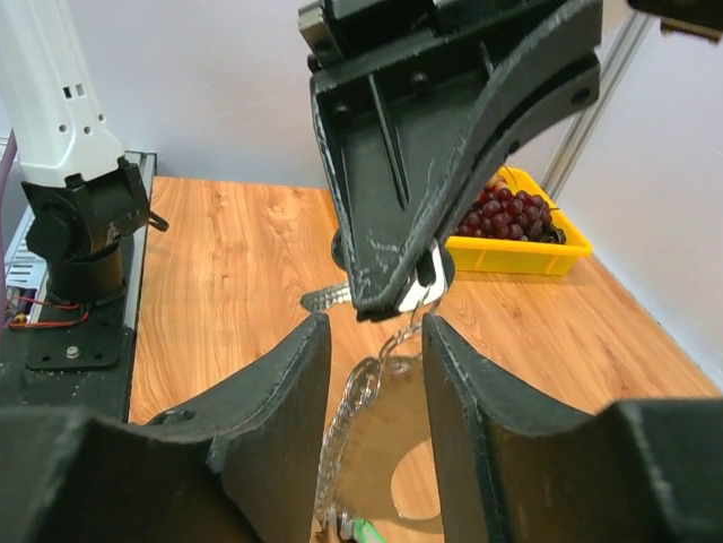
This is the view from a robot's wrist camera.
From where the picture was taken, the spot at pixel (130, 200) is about 17.0 inches away.
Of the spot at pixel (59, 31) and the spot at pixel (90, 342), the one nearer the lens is the spot at pixel (59, 31).
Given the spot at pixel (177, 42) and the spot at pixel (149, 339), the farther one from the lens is the spot at pixel (177, 42).
